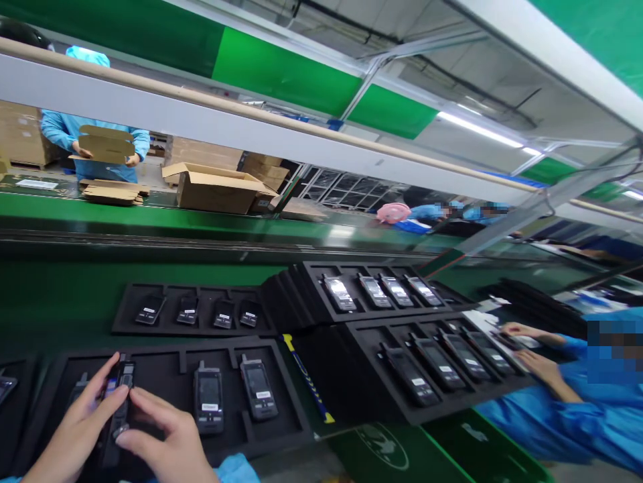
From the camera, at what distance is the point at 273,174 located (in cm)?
376.1

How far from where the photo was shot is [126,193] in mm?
929

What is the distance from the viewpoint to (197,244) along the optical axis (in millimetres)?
913

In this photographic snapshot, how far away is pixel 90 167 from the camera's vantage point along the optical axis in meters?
0.841

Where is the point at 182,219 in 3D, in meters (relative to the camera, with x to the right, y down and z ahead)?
(-0.739, -0.169, 1.067)

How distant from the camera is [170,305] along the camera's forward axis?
0.535m

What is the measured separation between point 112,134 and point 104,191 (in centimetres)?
41.2

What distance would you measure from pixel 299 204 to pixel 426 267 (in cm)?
103.6

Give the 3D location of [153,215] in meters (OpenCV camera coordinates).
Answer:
(-0.907, -0.202, 0.991)

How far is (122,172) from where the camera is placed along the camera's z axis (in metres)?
1.035

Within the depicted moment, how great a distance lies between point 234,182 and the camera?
3.760 ft

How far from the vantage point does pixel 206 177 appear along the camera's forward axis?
105.2cm

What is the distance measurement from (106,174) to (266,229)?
4.182ft

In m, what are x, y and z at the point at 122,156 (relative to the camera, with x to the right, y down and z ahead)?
(-1.025, -0.650, 0.848)

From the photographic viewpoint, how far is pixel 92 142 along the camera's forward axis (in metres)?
0.705
